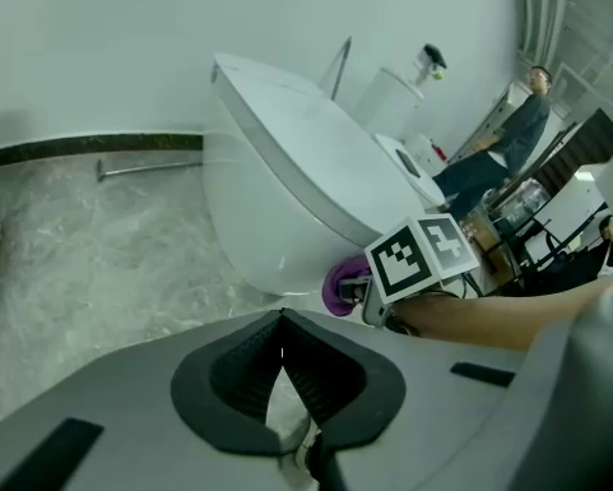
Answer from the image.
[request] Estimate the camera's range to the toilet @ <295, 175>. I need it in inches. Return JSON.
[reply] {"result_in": 10.6}
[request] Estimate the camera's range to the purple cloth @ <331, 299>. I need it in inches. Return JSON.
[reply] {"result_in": 11.8}
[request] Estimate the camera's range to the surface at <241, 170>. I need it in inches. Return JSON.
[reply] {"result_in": 14.3}
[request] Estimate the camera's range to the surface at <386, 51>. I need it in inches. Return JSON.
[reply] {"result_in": 30.7}
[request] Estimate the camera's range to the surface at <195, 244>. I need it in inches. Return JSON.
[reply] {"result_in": 22.9}
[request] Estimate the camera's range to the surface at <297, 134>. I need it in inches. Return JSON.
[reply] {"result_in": 12.0}
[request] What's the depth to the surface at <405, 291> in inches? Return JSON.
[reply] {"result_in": 6.5}
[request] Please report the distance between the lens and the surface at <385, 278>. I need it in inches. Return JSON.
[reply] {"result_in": 7.2}
